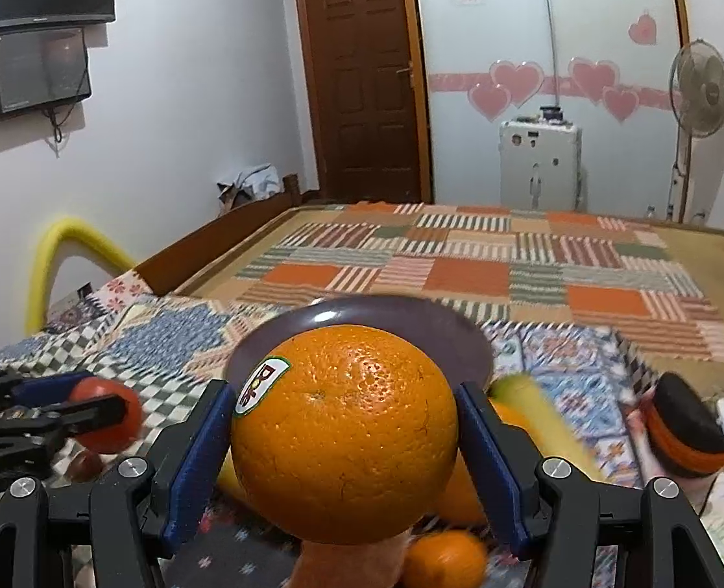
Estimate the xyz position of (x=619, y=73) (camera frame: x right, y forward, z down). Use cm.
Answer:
(134.2, 151.1, -111.6)

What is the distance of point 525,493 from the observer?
67mm

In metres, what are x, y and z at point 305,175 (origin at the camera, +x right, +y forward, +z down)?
(-0.427, 2.983, -0.915)

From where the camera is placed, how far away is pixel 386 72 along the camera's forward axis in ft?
7.993

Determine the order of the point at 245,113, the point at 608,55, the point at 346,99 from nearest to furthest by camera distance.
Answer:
the point at 608,55 → the point at 245,113 → the point at 346,99

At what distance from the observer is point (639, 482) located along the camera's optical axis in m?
0.176

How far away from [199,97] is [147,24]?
504mm

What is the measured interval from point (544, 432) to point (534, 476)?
0.140m

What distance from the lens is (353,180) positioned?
2.896 m

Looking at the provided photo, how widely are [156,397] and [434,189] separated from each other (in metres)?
2.070

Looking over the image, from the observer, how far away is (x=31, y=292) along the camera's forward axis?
0.994m

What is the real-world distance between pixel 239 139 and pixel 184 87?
537 millimetres

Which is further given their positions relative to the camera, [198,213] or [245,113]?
[245,113]

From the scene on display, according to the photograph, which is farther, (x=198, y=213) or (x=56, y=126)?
(x=198, y=213)

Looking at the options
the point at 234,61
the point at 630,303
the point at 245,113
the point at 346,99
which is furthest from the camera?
the point at 346,99

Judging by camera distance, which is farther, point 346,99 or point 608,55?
point 346,99

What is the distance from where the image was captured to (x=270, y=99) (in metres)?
2.384

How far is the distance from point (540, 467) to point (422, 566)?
101 mm

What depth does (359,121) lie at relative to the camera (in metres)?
2.663

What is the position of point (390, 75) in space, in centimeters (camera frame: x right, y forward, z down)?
(21.2, 243.5, -147.9)

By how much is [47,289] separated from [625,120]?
2661 millimetres

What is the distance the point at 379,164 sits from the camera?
2.773 m

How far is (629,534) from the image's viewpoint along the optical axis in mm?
58
